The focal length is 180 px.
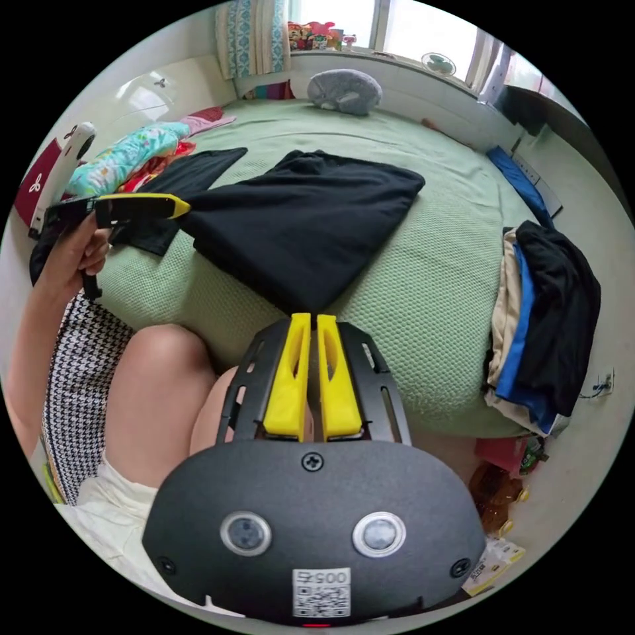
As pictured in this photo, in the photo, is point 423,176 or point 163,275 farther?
point 423,176

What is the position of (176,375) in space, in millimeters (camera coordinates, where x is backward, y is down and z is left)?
(-182, 68, 175)

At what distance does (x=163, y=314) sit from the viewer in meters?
0.252

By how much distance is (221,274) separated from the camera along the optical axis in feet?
0.832

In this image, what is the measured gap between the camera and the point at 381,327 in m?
0.227

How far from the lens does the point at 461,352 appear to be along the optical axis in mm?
215

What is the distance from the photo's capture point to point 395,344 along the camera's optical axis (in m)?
0.221

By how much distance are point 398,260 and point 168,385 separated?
0.357 meters

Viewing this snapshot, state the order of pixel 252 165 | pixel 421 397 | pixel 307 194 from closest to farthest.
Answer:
pixel 421 397, pixel 307 194, pixel 252 165

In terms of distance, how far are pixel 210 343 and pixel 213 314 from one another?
0.045 metres

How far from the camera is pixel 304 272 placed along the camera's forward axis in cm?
22.5

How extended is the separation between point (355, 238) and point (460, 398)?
0.280m

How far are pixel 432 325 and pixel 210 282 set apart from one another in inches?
12.98

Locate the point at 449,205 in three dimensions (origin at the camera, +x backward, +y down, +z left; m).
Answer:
(-0.309, -0.261, -0.297)

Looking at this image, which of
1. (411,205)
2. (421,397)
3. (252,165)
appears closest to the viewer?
(421,397)

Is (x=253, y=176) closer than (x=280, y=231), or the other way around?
(x=280, y=231)

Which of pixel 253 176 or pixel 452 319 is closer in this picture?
pixel 452 319

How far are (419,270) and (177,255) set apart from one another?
16.66 inches

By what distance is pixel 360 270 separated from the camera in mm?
249

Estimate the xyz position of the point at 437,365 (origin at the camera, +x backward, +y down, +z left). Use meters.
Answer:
(-0.213, 0.060, -0.159)

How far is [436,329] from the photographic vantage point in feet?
0.738

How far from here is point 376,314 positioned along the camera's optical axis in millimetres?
232

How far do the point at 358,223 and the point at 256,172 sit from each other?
11.38 inches
